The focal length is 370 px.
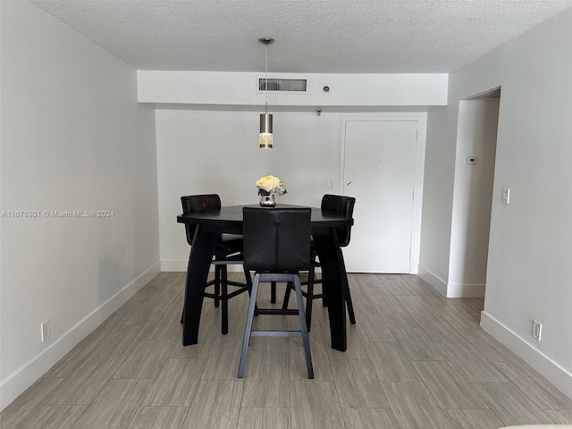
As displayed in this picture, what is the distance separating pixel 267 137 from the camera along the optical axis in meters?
3.05

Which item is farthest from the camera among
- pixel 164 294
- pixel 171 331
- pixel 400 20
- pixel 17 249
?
pixel 164 294

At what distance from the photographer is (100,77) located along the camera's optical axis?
3.13m

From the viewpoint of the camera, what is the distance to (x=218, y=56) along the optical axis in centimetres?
340

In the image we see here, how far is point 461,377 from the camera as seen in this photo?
235 centimetres

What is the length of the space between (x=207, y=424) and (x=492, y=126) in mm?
3632

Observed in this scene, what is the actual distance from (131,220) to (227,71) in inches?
73.5

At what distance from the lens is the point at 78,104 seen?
109 inches

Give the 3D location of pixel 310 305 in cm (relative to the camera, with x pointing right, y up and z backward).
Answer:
(20, -72, -293)

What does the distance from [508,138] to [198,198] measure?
8.39ft

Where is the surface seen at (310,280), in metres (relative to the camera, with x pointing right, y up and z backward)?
(0.20, -0.52, -2.93)

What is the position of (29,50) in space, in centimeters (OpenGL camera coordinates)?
(-154, 99, -222)

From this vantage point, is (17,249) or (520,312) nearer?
(17,249)

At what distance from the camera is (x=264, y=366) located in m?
2.46

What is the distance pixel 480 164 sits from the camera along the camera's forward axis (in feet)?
12.2

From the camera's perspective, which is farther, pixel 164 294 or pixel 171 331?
pixel 164 294

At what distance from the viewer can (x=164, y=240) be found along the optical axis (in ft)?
15.5

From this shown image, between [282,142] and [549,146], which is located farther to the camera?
[282,142]

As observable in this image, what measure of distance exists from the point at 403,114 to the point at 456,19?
6.87ft

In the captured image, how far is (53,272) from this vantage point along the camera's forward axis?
2.46 meters

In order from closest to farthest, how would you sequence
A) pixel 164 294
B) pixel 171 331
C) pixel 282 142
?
pixel 171 331 → pixel 164 294 → pixel 282 142

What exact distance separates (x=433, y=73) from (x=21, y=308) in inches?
164

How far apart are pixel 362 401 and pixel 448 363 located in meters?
0.81
